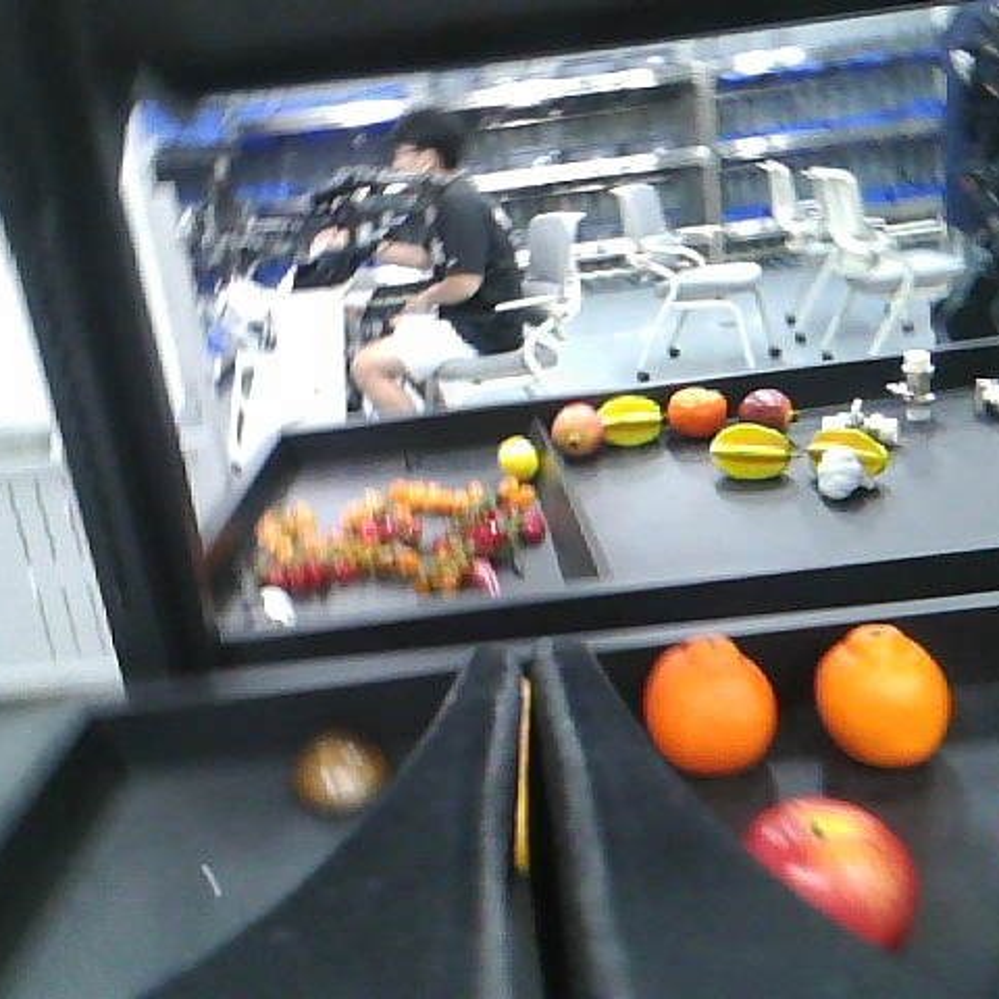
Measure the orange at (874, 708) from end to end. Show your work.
Actual size ≈ 9.5 cm
Opposite edges: (838, 745), (929, 653)
Size in pixels = √((929 − 838)² + (745 − 653)²) = 129 px
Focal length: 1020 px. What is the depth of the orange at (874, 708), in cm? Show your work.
Depth = focal length × actual size ÷ size in pixels = 1020 × 9.5 ÷ 129 = 75.1 cm
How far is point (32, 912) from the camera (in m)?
0.683
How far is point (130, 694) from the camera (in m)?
0.842
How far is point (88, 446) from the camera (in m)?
0.804
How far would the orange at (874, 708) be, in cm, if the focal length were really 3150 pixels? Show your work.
Depth = focal length × actual size ÷ size in pixels = 3150 × 9.5 ÷ 129 = 232.0 cm
